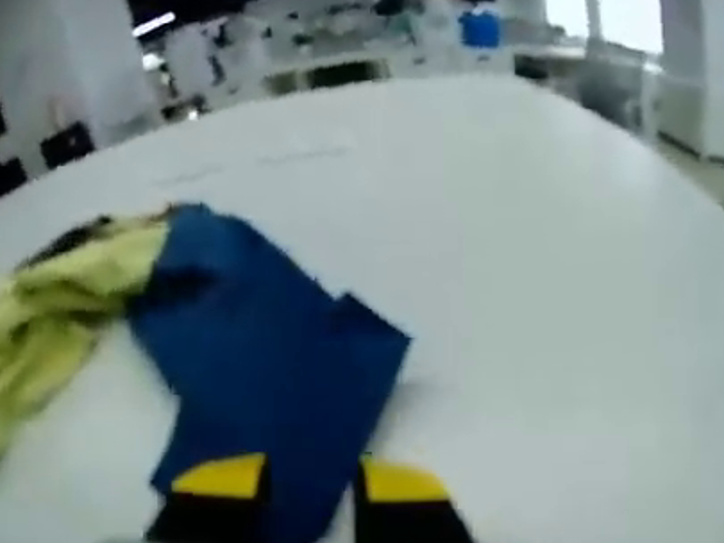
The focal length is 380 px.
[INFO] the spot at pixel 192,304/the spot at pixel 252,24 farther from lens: The spot at pixel 252,24.
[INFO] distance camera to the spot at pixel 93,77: 205.5 centimeters.
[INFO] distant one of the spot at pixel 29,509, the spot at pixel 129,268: The spot at pixel 129,268.
